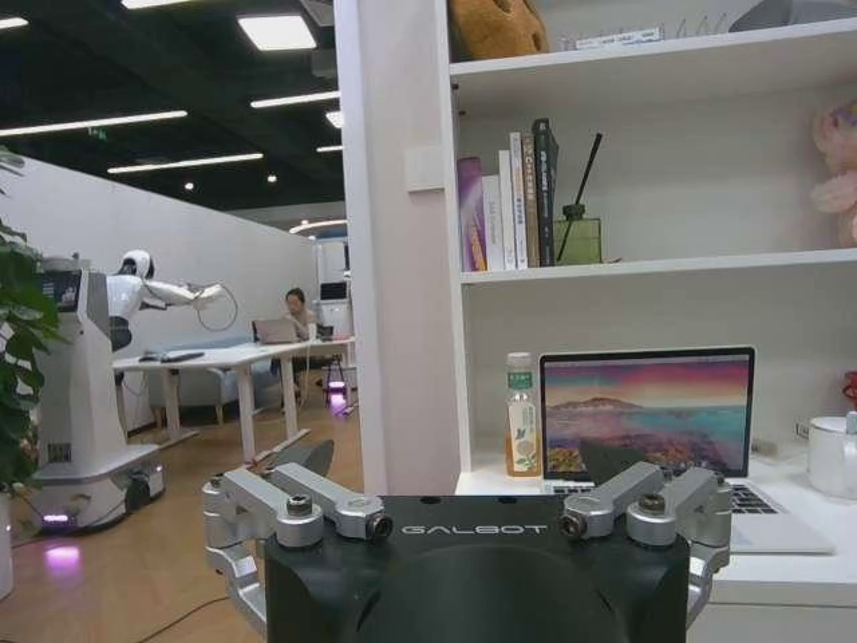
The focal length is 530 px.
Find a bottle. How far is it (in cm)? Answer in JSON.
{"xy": [521, 417], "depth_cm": 85.7}
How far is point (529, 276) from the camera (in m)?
0.862
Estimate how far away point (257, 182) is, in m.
6.515
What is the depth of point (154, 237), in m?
4.540
